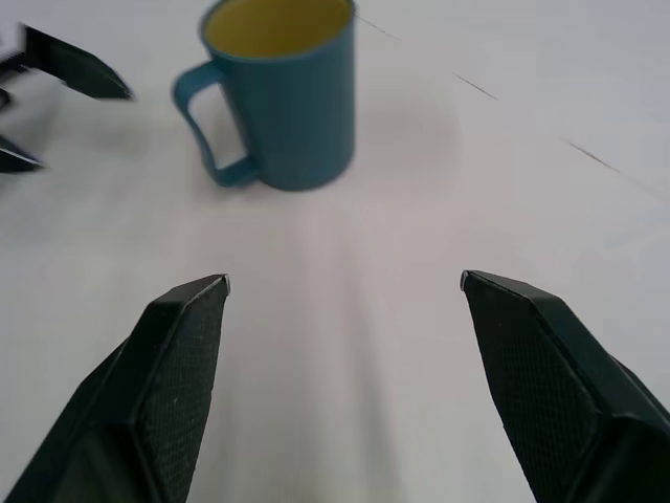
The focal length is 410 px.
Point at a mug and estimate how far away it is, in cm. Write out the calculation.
Pixel: (306, 131)
Edges: (173, 94), (353, 95)
Apparent size = √((353 − 173)² + (95 − 94)²) = 180 px
True size ≈ 9.1 cm
Depth = focal length × true size ÷ apparent size = 410 × 9.1 ÷ 180 = 20.7 cm
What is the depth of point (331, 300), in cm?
21.6
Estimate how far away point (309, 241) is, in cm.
23.7
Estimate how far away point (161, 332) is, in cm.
6.8
